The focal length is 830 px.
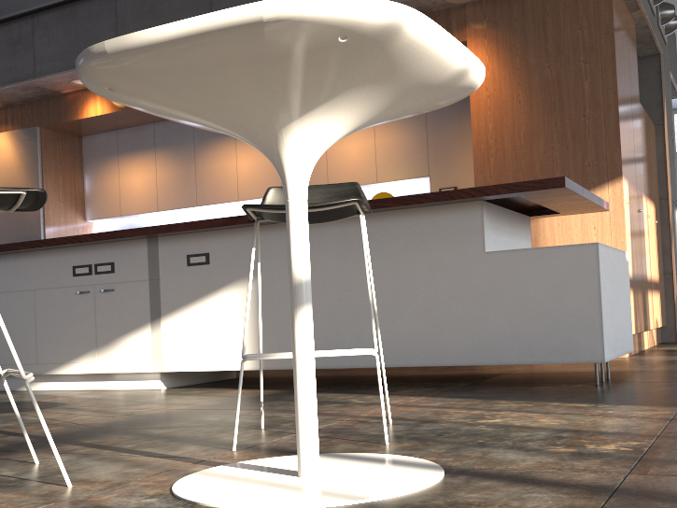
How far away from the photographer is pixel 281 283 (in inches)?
179

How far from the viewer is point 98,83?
1823mm

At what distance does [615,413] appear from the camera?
2.76 m

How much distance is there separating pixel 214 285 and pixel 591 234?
9.00 ft

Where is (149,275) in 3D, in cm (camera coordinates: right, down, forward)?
(-113, 13, 497)

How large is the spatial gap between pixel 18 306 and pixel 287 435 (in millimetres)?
3449

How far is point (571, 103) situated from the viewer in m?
5.95

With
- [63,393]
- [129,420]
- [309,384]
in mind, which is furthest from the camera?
[63,393]

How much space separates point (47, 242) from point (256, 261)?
4.87 feet

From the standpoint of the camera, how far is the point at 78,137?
8.85 m

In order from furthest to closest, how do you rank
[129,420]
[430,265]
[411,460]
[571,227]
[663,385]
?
[571,227] → [430,265] → [663,385] → [129,420] → [411,460]

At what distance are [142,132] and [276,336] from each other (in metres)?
4.61

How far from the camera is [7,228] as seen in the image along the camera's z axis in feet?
27.8

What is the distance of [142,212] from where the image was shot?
333 inches

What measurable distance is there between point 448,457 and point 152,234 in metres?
3.14

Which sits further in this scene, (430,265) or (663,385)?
(430,265)

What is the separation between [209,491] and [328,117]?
86 centimetres

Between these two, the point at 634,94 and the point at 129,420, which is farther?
the point at 634,94

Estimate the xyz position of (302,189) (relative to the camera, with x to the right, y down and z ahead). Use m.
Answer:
(-0.08, -0.15, 1.92)

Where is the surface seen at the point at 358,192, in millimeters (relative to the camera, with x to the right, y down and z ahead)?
(66, -204, 2787)

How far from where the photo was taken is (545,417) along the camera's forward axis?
273cm

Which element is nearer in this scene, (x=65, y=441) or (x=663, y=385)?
(x=65, y=441)

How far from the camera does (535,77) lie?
6.08 m
